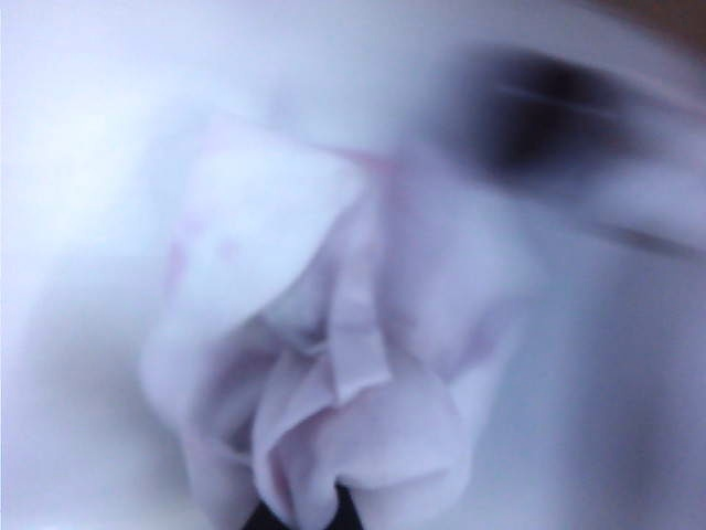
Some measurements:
Q: how far the wet wipes at 331,364 from the spot at 118,199
A: 5.4 centimeters
Q: Can you tell how far the wet wipes at 331,364 is from the camera?
A: 10.2 centimeters
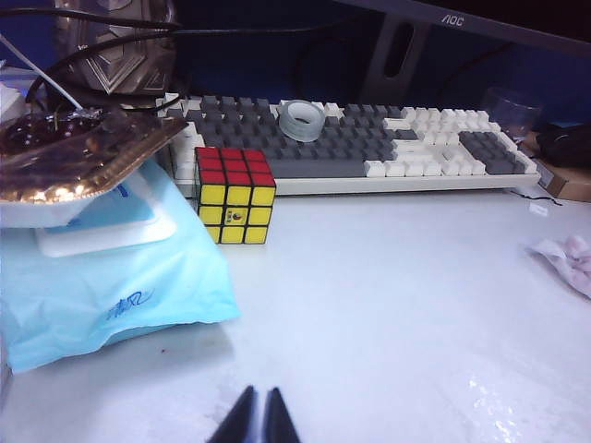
Q: how far the pale blue pack at 112,287 from the pink-stained wad at 568,261
A: 42.2 centimeters
Q: Can you tell how far the spot at 59,75 is from the camera?
A: 43.3 centimeters
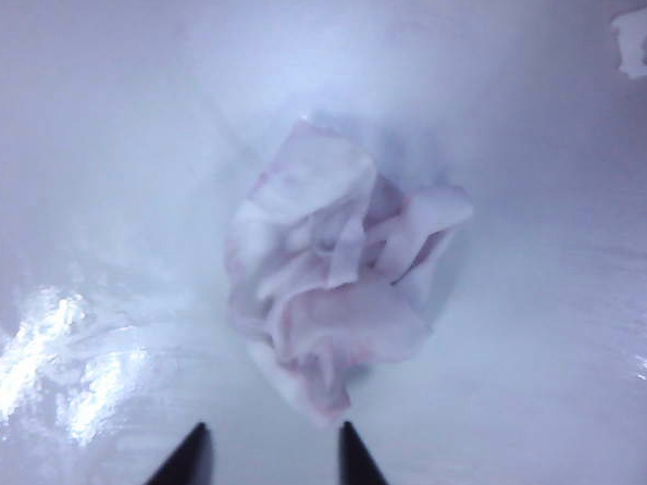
Q: how far the spot at 171,16 from the wipes at 332,294
A: 11.5 centimeters
Q: Can you tell how far the spot at 88,176 is from the camera?
A: 18.4 centimeters
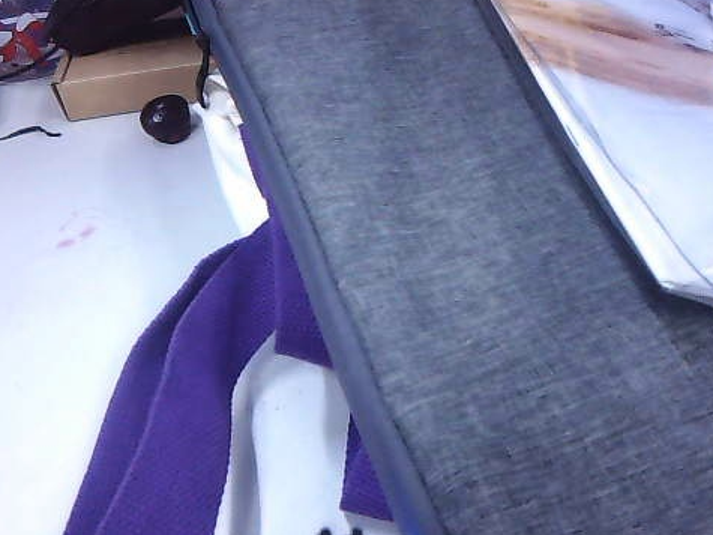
Q: how far the spot at 419,132 from the grey sleeve at 515,295
A: 8.4 centimeters
Q: Can you tell how far the grey sleeve at 515,295 is from the camera?
A: 18.0 centimeters
